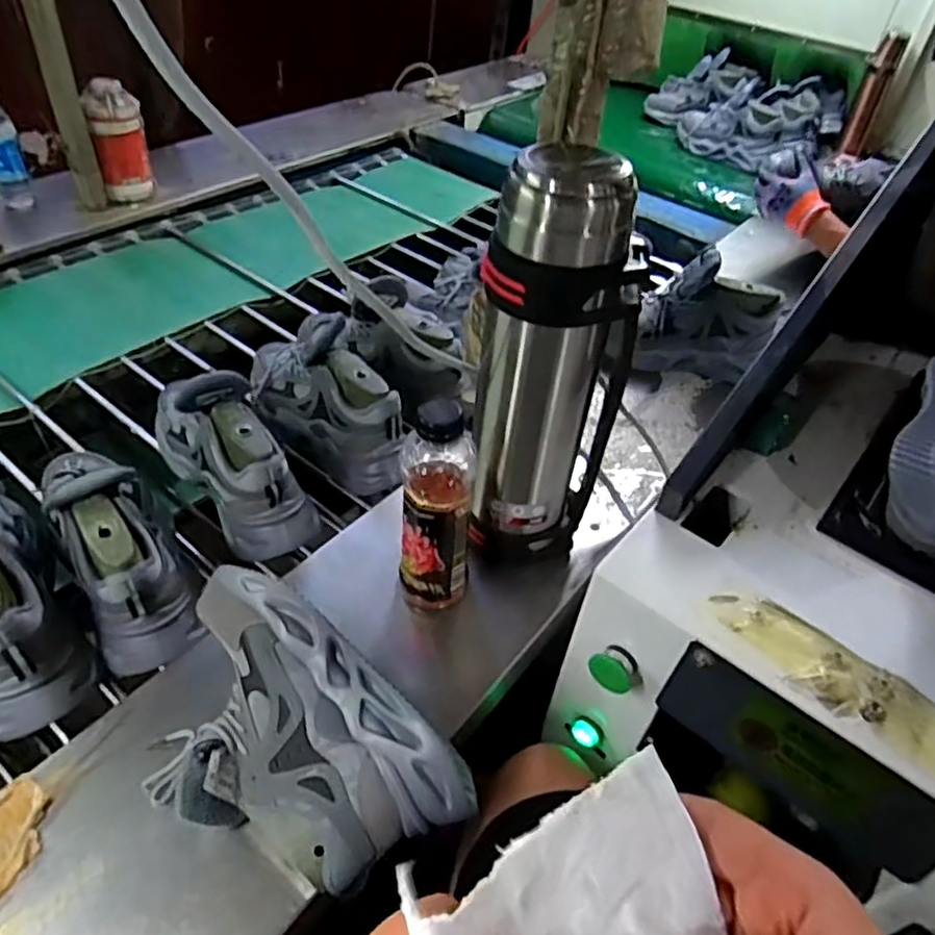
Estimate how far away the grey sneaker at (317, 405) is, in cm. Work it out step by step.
Opposite edges: (277, 343), (381, 496)
True size parallel to the image plane ~ 22.7 cm
Apparent size = sqrt((381 - 277)**2 + (496 - 343)**2) = 185 px
Focal length ~ 690 px
Depth = focal length * true size / apparent size = 690 * 22.7 / 185 = 84.7 cm
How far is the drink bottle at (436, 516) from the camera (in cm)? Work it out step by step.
Opposite edges: (438, 397), (435, 609)
True size parallel to the image plane ~ 19.7 cm
Apparent size = sqrt((438 - 435)**2 + (609 - 397)**2) = 212 px
Depth = focal length * true size / apparent size = 690 * 19.7 / 212 = 64.1 cm
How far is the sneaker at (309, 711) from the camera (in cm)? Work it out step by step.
Opposite edges: (200, 620), (463, 760)
True size parallel to the image plane ~ 23.0 cm
Apparent size = sqrt((463 - 200)**2 + (760 - 620)**2) = 298 px
Depth = focal length * true size / apparent size = 690 * 23.0 / 298 = 53.3 cm
